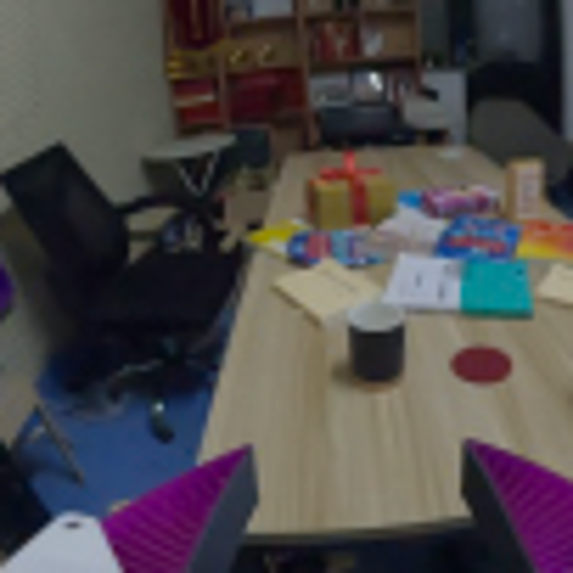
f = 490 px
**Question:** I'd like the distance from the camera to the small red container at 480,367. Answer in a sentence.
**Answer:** From the look of it, the small red container at 480,367 is 0.68 metres from the camera.

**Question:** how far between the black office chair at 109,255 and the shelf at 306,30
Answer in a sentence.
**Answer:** The Euclidean distance from the black office chair at 109,255 to the shelf at 306,30 measures 2.36 metres.

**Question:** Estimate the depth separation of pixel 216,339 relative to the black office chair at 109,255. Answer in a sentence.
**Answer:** The range offset of pixel 216,339 beyond the black office chair at 109,255 is 0.46 metres.

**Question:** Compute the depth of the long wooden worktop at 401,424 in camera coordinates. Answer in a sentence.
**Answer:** The distance from the camera to the long wooden worktop at 401,424 comes out to 0.60 metres.

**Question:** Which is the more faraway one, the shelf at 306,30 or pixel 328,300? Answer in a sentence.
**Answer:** Comparing the shelf at 306,30 with pixel 328,300, the object at greater depth is the shelf at 306,30.

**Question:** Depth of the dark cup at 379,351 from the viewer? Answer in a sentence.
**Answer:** The distance from the camera to the dark cup at 379,351 comes out to 0.65 metres.

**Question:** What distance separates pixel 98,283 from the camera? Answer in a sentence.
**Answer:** Pixel 98,283 has a depth from the camera of 1.73 metres.

